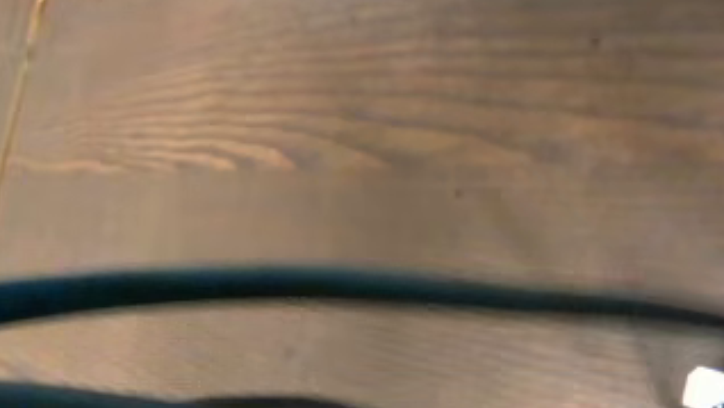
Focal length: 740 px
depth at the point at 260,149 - 0.465 m.
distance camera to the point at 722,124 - 0.264 m.
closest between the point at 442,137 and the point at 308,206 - The point at 442,137.
